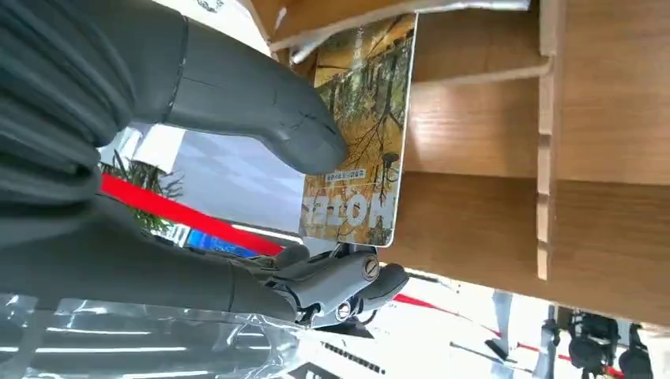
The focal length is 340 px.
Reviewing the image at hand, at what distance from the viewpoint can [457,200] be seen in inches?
9.13

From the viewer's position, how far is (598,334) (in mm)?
1538

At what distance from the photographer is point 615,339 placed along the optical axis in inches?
59.58

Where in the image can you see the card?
(360, 134)

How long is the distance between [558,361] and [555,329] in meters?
0.15

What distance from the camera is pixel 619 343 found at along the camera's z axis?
150.1 cm

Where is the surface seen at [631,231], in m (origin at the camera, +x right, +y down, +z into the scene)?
(0.155, 0.021, 0.177)

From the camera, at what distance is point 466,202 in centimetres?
22.9

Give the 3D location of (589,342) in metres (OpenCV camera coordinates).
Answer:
(1.132, 0.671, 1.507)

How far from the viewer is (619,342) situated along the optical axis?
1506 mm

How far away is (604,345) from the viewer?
149.5cm

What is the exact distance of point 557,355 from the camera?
166.6 centimetres
